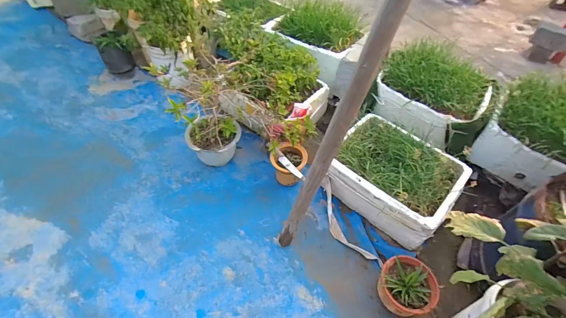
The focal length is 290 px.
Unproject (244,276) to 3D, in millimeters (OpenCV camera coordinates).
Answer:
(-166, 510, 1282)

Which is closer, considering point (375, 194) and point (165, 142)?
point (375, 194)

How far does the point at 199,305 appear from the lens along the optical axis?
3.914 ft

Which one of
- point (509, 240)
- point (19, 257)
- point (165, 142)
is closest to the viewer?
point (509, 240)

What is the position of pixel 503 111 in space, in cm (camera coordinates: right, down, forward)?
(101.8, -22.0, 136.6)

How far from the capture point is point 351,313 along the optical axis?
3.948ft

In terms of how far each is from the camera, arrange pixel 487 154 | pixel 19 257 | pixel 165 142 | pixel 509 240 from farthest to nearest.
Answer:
pixel 165 142, pixel 487 154, pixel 19 257, pixel 509 240

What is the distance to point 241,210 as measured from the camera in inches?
58.14

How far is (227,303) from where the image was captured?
119.9 cm

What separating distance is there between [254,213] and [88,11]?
1980 mm

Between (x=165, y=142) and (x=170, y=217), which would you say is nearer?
(x=170, y=217)

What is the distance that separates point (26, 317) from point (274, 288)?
3.143 ft

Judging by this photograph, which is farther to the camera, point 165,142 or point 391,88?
point 165,142

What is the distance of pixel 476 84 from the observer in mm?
1439

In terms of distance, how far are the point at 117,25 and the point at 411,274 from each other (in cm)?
242.8

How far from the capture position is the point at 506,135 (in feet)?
4.45

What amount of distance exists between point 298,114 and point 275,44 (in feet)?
1.59

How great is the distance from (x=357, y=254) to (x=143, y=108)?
5.145ft

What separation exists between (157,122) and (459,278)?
5.703 feet

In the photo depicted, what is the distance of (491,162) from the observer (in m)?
1.51

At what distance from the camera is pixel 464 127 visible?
1385 mm

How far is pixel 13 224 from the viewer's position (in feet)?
4.57

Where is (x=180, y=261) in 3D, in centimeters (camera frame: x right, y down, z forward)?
(-45.2, 45.3, 130.0)
